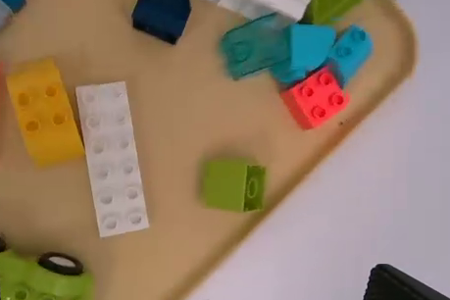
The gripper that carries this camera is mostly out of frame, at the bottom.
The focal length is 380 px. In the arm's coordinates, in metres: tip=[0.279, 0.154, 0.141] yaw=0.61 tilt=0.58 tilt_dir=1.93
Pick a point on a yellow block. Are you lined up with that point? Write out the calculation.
Yellow block: pixel (37, 91)
Where the gripper would land: (144, 225)
Error right in the image ≈ -0.068 m
Error up in the image ≈ 0.084 m
Image right, in the arm's axes = (cos(yaw), sin(yaw)) = (cos(0.61), sin(0.61)) = (0.820, 0.573)
Image up, in the arm's axes = (-sin(yaw), cos(yaw)) = (-0.573, 0.820)
Move = error right × image right + error up × image up = -0.068 × (0.820, 0.573) + 0.084 × (-0.573, 0.820) = (-0.104, 0.030) m
New position = tip + move = (0.279, 0.154) + (-0.104, 0.030) = (0.175, 0.184) m
Distance to move = √((-0.104)² + 0.030²) = 0.108 m
Lined up (within 0.02 m)? 0.108 ≥ 0.02, so no
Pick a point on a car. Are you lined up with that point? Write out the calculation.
Car: pixel (46, 290)
Where the gripper would land: (144, 225)
Error right in the image ≈ -0.059 m
Error up in the image ≈ -0.036 m
Image right, in the arm's axes = (cos(yaw), sin(yaw)) = (cos(0.61), sin(0.61)) = (0.820, 0.573)
Image up, in the arm's axes = (-sin(yaw), cos(yaw)) = (-0.573, 0.820)
Move = error right × image right + error up × image up = -0.059 × (0.820, 0.573) + (-0.036) × (-0.573, 0.820) = (-0.028, -0.063) m
New position = tip + move = (0.279, 0.154) + (-0.028, -0.063) = (0.251, 0.091) m
Distance to move = √((-0.028)² + (-0.063)²) = 0.069 m
Lined up (within 0.02 m)? 0.069 ≥ 0.02, so no
